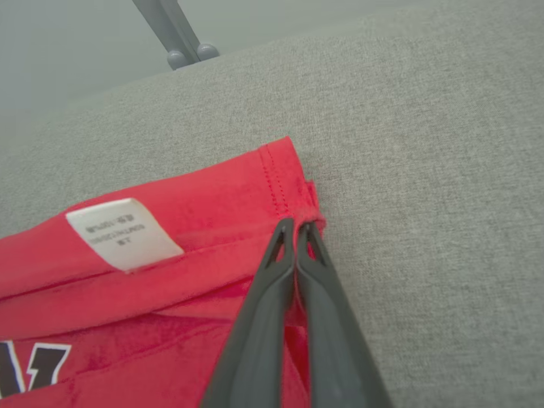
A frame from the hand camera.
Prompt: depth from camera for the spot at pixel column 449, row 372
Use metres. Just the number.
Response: 0.103

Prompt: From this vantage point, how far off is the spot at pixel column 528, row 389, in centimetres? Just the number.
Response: 9.4

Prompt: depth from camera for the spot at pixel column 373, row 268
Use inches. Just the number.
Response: 5.1

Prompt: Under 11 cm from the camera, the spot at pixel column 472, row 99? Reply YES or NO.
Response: NO

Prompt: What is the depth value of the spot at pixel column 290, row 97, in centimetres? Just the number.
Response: 20.3

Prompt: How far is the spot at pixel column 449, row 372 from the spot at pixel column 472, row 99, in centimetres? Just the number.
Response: 14.9

